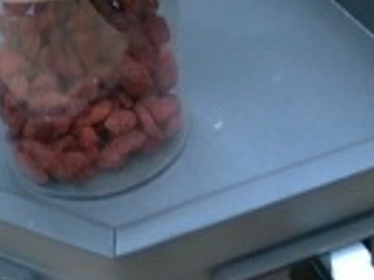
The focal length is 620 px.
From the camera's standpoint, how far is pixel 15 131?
17.6cm

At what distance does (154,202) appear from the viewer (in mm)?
189

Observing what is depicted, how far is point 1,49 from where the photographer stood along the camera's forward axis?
0.153 m

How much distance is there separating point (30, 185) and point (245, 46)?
100 millimetres

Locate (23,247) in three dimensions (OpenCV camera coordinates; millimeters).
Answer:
(-46, 31, 170)

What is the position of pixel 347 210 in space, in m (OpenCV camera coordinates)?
(0.045, 0.020, 0.179)

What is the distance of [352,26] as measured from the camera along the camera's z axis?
0.246 meters

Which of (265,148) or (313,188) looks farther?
(265,148)

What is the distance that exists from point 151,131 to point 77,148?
0.073 ft

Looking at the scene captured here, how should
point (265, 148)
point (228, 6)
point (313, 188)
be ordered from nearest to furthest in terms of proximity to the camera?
point (313, 188), point (265, 148), point (228, 6)

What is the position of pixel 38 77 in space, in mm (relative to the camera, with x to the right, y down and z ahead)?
(-39, -16, 158)

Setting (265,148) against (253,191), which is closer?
(253,191)

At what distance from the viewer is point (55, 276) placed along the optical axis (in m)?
0.173

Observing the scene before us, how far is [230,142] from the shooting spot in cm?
20.5

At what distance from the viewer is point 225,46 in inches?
9.59

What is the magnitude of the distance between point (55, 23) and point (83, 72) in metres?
0.016

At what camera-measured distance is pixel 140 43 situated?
16.2cm

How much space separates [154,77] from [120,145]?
0.023m

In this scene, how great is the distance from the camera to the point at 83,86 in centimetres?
16.1

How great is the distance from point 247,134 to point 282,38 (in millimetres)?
55

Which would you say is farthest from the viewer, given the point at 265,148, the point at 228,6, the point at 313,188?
the point at 228,6

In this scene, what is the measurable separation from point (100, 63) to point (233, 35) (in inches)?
3.96
